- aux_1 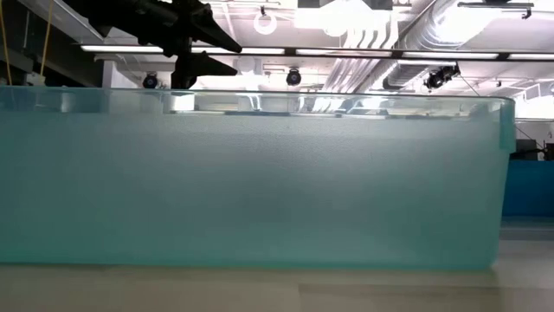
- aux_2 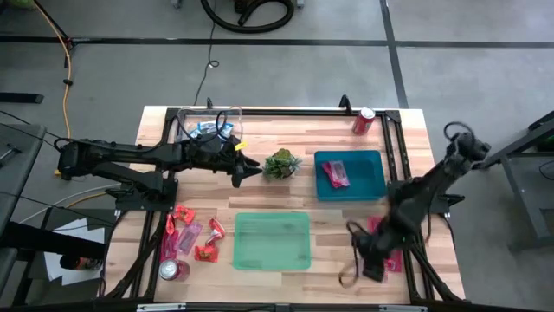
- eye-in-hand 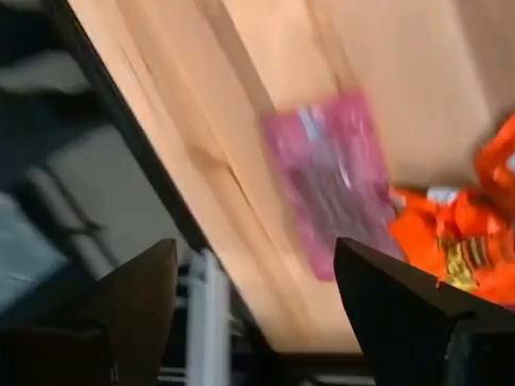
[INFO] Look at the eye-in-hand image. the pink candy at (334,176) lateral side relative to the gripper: right
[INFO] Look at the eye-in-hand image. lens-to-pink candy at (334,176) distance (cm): 19
